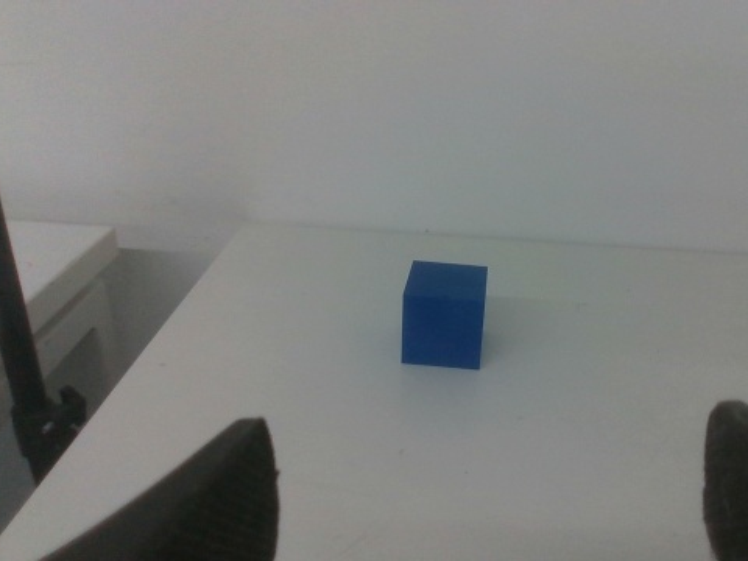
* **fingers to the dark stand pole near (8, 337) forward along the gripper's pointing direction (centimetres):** 29.3
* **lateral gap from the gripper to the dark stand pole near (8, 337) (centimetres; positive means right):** -28.8
